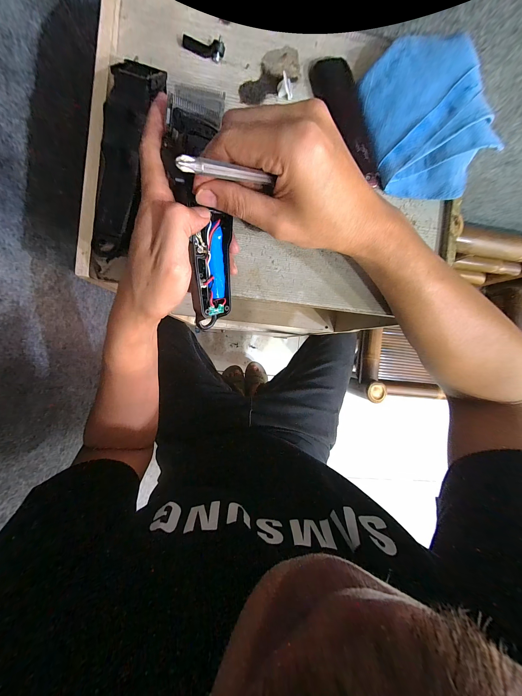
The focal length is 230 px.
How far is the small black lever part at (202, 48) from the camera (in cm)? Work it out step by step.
Opposite edges: (181, 44), (225, 50)
True size ≈ 4.5 cm
Size in the image = √((225 - 181)² + (50 - 44)²) = 44 px
Depth = focal length × true size / size in the image = 230 × 4.5 / 44 = 23.5 cm
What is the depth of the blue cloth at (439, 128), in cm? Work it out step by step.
Opposite edges: (410, 36), (450, 200)
True size ≈ 17.4 cm
Size in the image = √((450 - 410)² + (200 - 36)²) = 169 px
Depth = focal length × true size / size in the image = 230 × 17.4 / 169 = 23.7 cm
